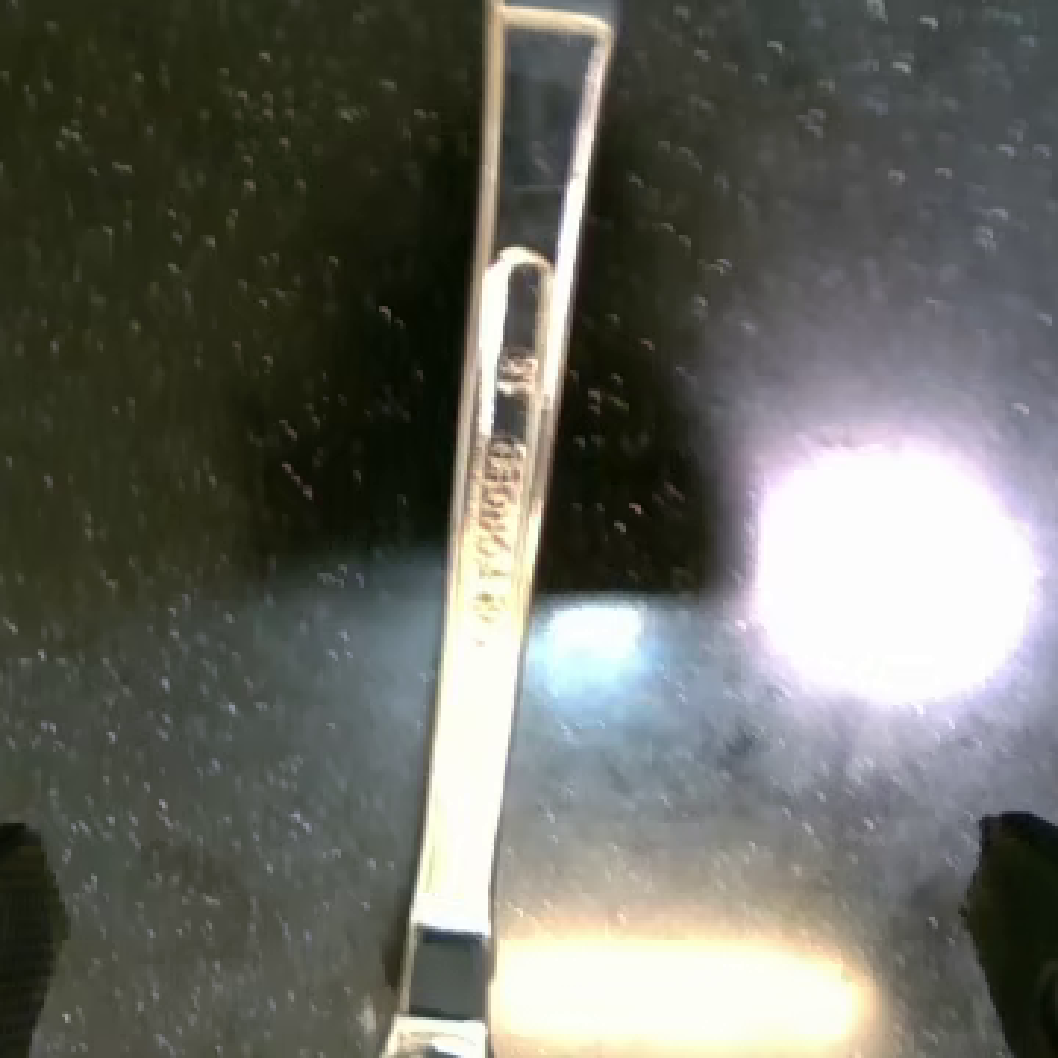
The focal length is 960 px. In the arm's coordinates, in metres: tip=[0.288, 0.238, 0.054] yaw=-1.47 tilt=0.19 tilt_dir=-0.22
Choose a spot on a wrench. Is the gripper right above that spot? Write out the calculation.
Wrench: pixel (506, 501)
Spot straight below the gripper: (495, 687)
Offset right in the picture ≈ 0.002 m
Offset up in the picture ≈ 0.029 m
Picture right, in the arm's axes = (cos(yaw), sin(yaw)) = (cos(-1.47), sin(-1.47)) = (0.101, -0.995)
Picture up, in the arm's axes = (-sin(yaw), cos(yaw)) = (0.995, 0.101)
Move = offset right × picture right + offset up × picture up = 0.002 × (0.101, -0.995) + 0.029 × (0.995, 0.101) = (0.029, 0.001) m
Target = tip + move = (0.288, 0.238) + (0.029, 0.001) = (0.317, 0.239) m
Distance to move = √(0.029² + 0.001²) = 0.029 m
Lined up (within 0.02 m)? 0.029 ≥ 0.02, so no
